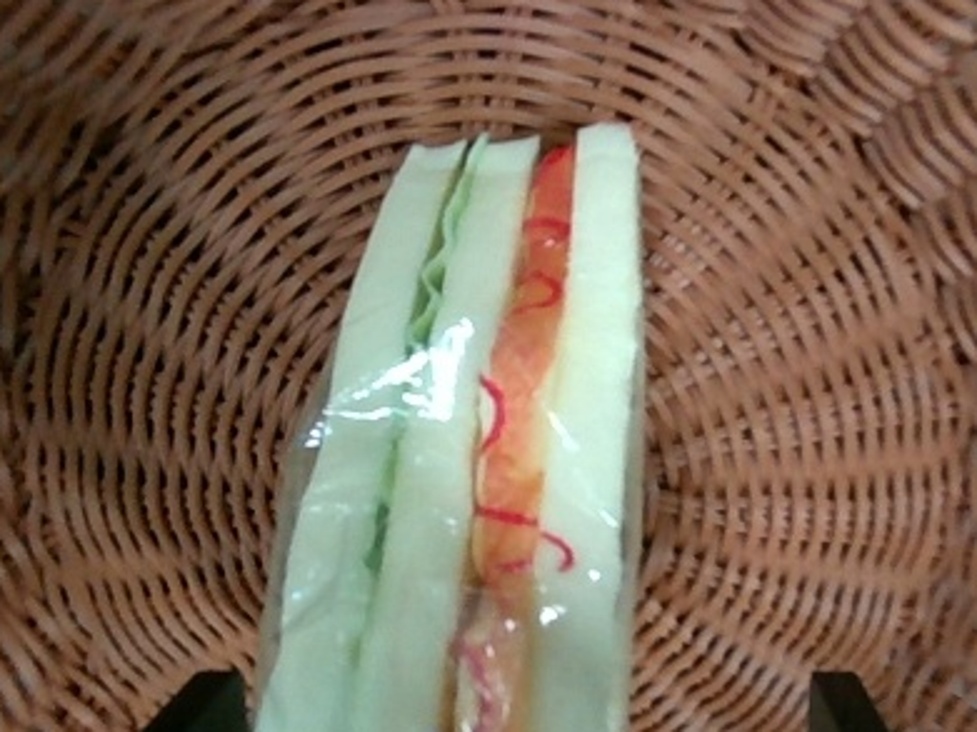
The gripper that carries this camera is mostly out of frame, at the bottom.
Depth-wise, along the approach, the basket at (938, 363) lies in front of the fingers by 6.2 cm.
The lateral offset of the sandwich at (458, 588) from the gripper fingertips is 1.0 cm to the left.
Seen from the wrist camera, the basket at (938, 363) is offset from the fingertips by 8.4 cm to the right.
